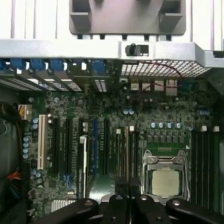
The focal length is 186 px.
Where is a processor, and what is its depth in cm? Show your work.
Pixel: (166, 182)
Edge pixels: (165, 167), (165, 197)
Size in pixels = 197 − 167 = 30 px
Physical size ≈ 4.7 cm
Distance from the camera = focal length × physical size / size in pixels = 186 × 4.7 / 30 = 29.1 cm
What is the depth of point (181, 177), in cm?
29.7
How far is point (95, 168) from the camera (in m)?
0.297
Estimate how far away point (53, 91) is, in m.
0.303
